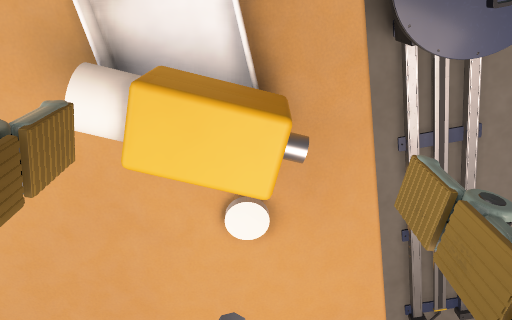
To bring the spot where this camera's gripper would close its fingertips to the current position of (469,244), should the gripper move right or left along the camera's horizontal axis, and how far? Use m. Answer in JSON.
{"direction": "right", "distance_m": 0.091}

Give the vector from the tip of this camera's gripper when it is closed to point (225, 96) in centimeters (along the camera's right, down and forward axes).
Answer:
(-3.5, -8.5, 31.7)

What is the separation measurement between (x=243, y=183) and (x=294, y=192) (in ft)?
0.825

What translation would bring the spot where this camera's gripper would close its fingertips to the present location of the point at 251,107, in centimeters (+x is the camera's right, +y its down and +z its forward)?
(0.0, -6.7, 29.9)

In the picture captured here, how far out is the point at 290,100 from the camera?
690 mm

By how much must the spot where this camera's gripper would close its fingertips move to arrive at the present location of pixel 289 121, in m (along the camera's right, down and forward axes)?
(0.051, -0.049, 0.299)

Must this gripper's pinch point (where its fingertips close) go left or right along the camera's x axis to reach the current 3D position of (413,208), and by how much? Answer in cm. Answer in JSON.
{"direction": "right", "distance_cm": 8.7}

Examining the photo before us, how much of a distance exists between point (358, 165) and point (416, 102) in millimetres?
819

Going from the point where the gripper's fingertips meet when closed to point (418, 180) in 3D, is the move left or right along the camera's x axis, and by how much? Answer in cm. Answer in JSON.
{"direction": "right", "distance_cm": 8.9}

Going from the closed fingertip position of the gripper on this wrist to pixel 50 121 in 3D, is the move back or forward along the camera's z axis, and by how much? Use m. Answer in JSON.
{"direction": "back", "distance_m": 0.036}

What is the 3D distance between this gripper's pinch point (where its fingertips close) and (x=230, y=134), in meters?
0.306

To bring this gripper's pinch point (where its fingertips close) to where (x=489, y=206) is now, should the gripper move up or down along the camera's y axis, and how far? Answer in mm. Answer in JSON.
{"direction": "down", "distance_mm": 21}

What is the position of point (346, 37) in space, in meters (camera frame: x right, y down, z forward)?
(0.153, -0.207, 0.647)

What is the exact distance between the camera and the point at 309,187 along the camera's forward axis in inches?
30.01

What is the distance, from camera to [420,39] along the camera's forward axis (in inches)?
44.08

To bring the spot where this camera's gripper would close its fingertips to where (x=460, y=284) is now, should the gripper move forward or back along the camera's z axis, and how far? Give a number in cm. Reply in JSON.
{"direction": "back", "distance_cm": 5.3}

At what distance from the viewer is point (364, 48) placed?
65.5cm

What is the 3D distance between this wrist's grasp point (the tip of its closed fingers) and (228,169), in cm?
32.5

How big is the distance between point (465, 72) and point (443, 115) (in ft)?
0.558

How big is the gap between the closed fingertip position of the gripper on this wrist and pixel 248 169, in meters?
0.323
